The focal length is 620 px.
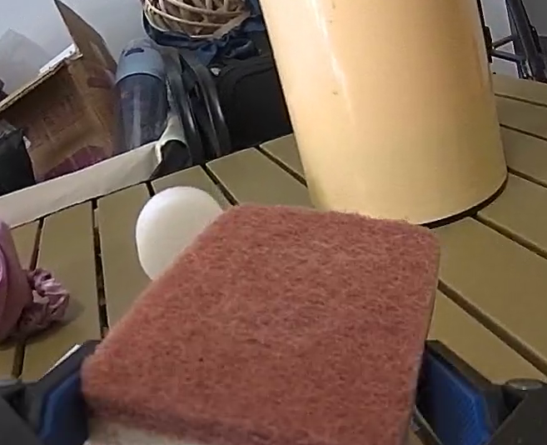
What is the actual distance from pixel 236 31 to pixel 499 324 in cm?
84.2

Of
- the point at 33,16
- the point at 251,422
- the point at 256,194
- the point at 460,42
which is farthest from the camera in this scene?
the point at 33,16

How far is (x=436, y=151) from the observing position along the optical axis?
1.194 feet

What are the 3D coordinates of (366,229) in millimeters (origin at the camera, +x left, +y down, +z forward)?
(-23, 2, 153)

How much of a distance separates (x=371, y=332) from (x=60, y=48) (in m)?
1.101

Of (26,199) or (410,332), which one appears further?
(26,199)

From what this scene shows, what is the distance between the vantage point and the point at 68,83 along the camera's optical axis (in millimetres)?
760

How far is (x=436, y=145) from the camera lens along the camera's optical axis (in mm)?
363

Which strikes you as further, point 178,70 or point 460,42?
point 178,70

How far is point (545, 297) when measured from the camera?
27.9 centimetres

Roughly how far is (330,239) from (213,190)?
1.375 feet

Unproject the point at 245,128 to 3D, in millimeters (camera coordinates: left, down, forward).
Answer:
(33, -108, 707)

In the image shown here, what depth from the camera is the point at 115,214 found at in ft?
1.862

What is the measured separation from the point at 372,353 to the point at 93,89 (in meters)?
0.745

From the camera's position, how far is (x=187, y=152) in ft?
2.263

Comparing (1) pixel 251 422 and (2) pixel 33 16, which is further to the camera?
(2) pixel 33 16

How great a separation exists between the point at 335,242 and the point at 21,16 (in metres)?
1.094

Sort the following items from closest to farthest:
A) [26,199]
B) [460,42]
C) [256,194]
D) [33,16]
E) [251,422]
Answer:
[251,422], [460,42], [256,194], [26,199], [33,16]

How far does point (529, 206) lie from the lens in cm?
36.8

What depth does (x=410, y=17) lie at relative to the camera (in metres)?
0.335

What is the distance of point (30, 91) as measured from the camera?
75.7 cm

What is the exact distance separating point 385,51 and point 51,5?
91.0cm

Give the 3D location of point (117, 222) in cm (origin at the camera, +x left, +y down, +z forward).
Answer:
(14.0, 0.1, 54.6)
